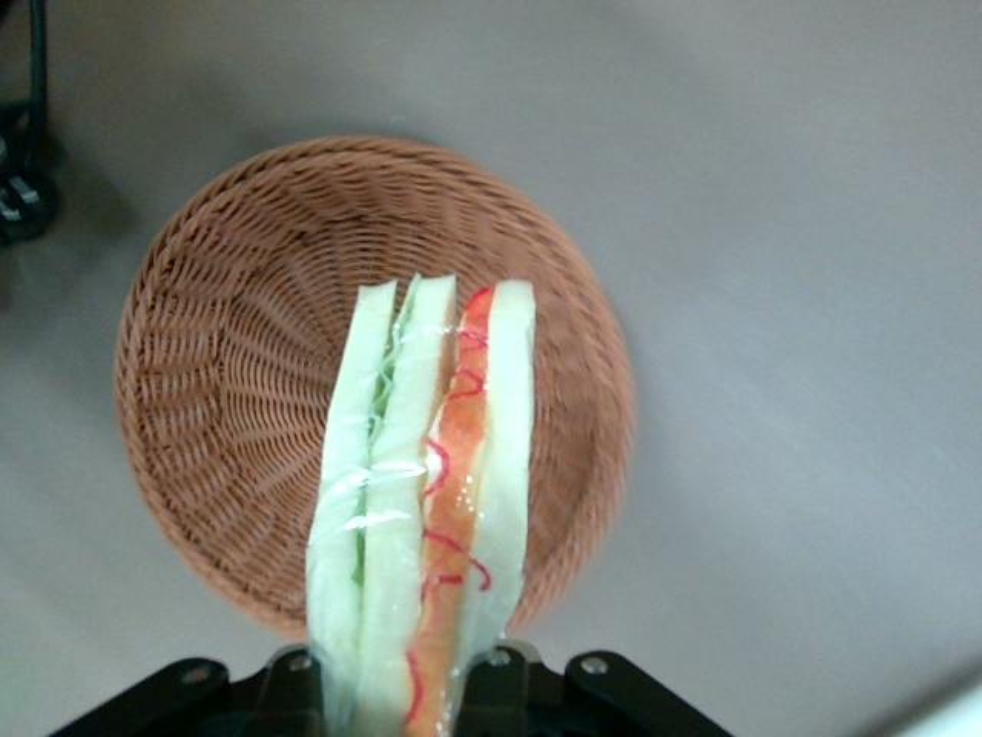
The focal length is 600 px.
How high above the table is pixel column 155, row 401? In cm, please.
4.5 cm
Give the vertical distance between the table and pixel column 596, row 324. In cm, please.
3.9 cm
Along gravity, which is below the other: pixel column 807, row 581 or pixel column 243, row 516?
pixel column 807, row 581
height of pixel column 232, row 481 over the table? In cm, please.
2.2 cm
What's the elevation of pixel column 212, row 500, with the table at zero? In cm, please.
3.3 cm
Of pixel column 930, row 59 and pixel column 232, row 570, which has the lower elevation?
pixel column 930, row 59
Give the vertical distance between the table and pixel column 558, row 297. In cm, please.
2.9 cm
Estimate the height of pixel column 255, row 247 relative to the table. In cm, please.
2.6 cm
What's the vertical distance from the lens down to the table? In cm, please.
34.3 cm
